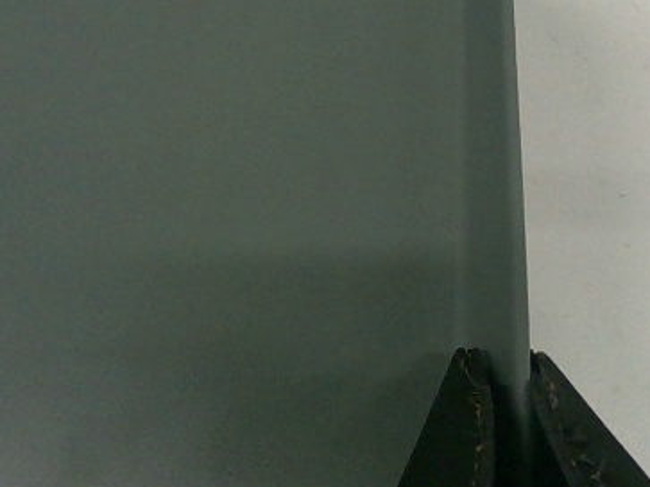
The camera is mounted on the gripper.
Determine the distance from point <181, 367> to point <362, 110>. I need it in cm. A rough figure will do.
5 cm
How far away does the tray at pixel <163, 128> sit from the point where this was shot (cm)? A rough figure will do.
14 cm
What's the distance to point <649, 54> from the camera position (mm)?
199 mm
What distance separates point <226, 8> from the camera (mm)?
144 mm
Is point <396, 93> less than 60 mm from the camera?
no
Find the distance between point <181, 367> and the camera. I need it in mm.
114 mm
